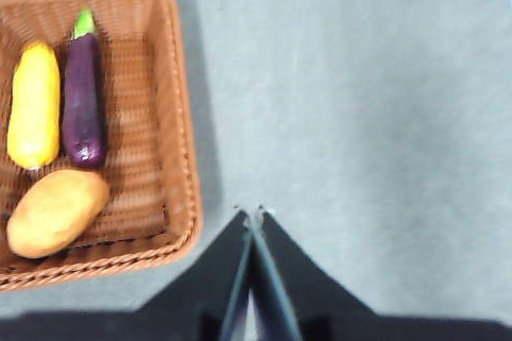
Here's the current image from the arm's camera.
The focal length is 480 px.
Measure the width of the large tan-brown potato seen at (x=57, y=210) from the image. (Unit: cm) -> about 5.7 centimeters
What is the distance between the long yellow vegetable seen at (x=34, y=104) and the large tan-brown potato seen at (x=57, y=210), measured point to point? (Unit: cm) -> about 11.4 centimeters
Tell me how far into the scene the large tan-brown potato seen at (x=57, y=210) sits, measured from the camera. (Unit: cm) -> about 40.2 centimeters
